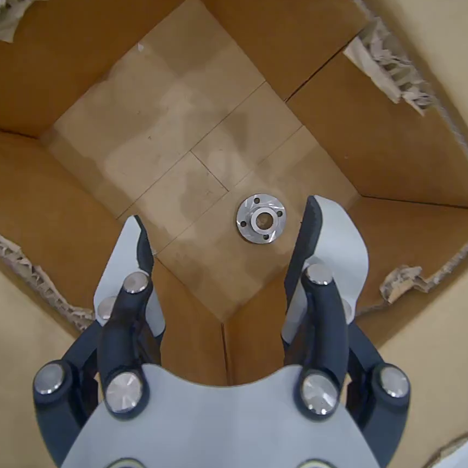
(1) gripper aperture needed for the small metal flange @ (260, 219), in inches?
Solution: Approximately 2.2 in
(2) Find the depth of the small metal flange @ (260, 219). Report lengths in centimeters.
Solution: Approximately 30.2 cm
